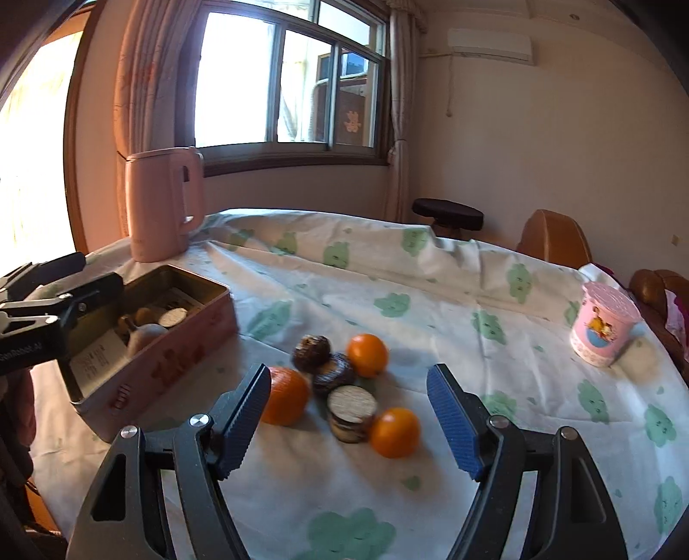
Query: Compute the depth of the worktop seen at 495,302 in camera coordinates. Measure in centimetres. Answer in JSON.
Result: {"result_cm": 33.4}
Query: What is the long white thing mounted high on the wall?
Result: An air conditioner
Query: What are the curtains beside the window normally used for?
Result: They are drawn across the window to block light and give privacy.
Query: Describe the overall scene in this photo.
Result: A robot's dark gripper jaws reach over a covered table with a small group of round orange and dark brown items in the middle. A metal box, a pink jug and a pink container also stand on the table. Behind it are a bright window with curtains, a stool and some brown leather seating.
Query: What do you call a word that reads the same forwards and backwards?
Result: It is called a palindrome.
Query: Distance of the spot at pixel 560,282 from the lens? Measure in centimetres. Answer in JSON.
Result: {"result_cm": 31.9}
